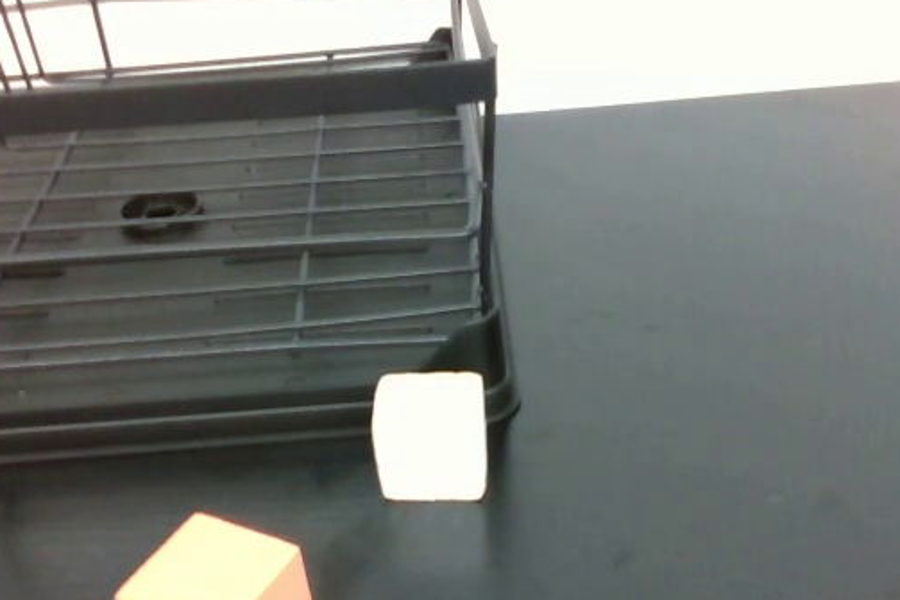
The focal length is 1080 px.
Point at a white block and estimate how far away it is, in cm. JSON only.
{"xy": [430, 418], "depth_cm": 37.1}
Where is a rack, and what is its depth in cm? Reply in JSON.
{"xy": [67, 276], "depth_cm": 49.3}
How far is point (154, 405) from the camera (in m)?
0.404
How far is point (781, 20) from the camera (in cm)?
66.1
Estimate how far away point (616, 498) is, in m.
0.387
